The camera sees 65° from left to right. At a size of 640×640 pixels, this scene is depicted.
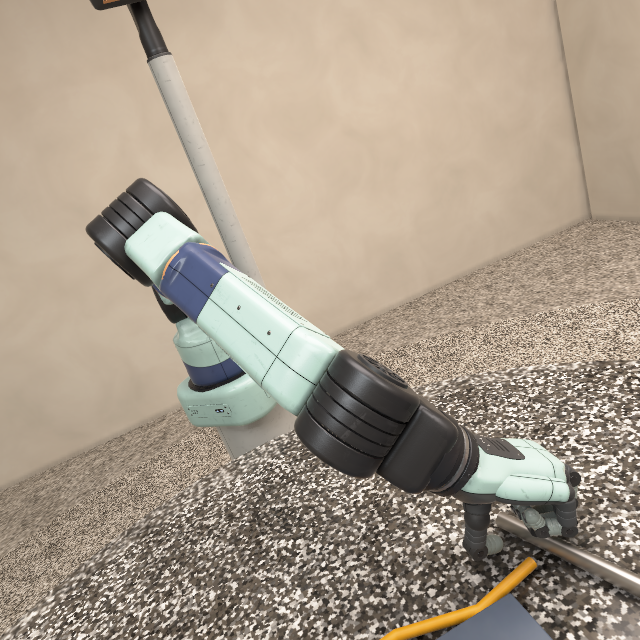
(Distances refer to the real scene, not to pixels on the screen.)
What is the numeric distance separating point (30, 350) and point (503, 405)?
2.697 m

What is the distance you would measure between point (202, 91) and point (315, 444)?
272.3 cm

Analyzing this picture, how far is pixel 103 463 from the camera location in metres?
2.674

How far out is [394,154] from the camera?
306.7cm

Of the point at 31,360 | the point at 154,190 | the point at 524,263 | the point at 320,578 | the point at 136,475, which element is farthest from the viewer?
the point at 524,263

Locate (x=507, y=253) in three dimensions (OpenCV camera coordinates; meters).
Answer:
(1.298, -0.460, 3.475)

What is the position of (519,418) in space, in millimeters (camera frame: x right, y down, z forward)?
(255, 126, 642)

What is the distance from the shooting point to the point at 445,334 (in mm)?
2686

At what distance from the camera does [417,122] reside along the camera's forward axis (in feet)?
10.062

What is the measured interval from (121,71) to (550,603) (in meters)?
2.848

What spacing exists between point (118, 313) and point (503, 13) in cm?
291.9

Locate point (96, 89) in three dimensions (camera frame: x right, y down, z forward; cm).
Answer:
(-112.0, -115.5, 251.6)

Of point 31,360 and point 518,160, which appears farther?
point 518,160

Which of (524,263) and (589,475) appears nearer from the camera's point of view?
(589,475)

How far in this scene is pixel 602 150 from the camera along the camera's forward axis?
10.687 ft

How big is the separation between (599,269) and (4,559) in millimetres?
3236

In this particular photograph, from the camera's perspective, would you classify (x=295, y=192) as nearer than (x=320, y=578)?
No

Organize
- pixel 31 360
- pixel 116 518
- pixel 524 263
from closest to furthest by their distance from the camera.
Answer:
pixel 116 518
pixel 31 360
pixel 524 263

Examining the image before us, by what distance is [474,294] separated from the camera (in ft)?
10.015

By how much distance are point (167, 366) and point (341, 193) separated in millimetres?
1454

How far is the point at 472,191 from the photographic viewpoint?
3.286m

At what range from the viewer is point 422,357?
8.319 ft

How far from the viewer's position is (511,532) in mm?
481
